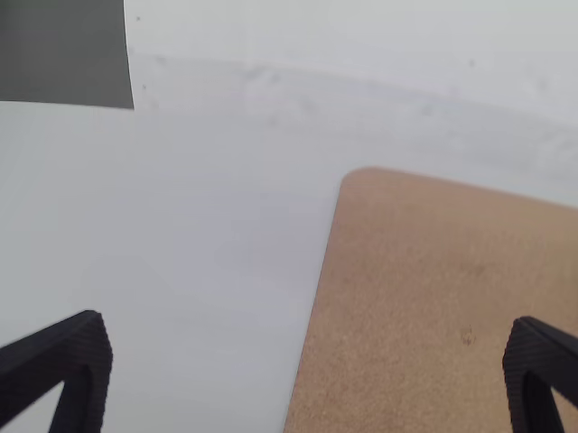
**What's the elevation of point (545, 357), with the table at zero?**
9.5 inches.

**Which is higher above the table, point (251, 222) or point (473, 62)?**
Point (473, 62).

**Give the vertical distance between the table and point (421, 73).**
2.0 inches.

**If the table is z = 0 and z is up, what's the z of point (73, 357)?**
9.2 inches.

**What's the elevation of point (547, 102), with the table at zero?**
2.3 inches.

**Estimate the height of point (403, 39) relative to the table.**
3.7 inches.

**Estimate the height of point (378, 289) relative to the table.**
0.0 inches.

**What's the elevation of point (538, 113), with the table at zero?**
1.5 inches.

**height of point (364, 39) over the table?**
3.2 inches.

